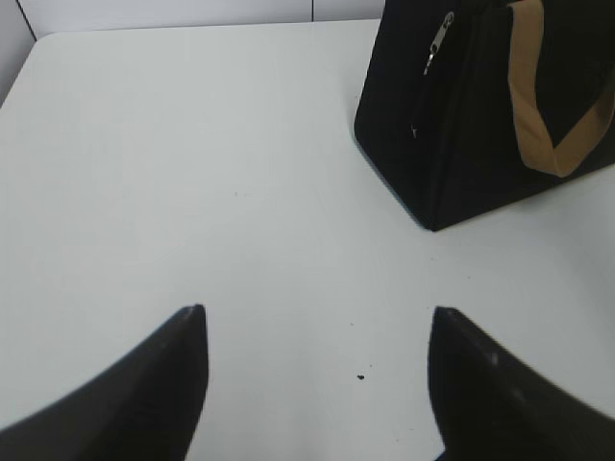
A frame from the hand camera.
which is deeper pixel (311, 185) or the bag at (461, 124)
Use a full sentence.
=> Seen from the camera, of pixel (311, 185) and the bag at (461, 124) the further one is pixel (311, 185).
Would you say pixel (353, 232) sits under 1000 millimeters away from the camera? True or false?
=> True.
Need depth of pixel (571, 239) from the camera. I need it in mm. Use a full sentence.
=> From the lens, pixel (571, 239) is about 416 millimeters away.
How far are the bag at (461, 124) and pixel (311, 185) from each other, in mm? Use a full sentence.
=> The Euclidean distance from the bag at (461, 124) to pixel (311, 185) measures 164 millimeters.
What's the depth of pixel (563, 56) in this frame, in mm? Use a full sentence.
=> The estimated depth of pixel (563, 56) from the camera is 345 millimeters.
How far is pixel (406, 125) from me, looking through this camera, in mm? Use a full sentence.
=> The camera sees pixel (406, 125) at a depth of 395 millimeters.
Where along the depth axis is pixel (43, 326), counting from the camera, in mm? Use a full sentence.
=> From the look of it, pixel (43, 326) is 358 millimeters from the camera.
